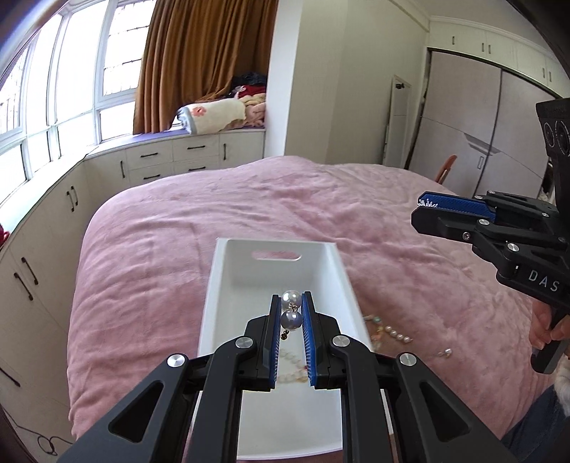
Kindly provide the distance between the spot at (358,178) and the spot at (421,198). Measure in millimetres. The distance is about 886 millimetres.
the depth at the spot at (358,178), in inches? The spot at (358,178) sits about 37.1 inches away.
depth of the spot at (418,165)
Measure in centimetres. Close to 216.8 centimetres.
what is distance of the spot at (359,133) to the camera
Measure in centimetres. Somewhere near 174.9 centimetres.
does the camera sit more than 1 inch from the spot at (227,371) Yep.
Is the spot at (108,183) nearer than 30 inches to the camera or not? Nope.
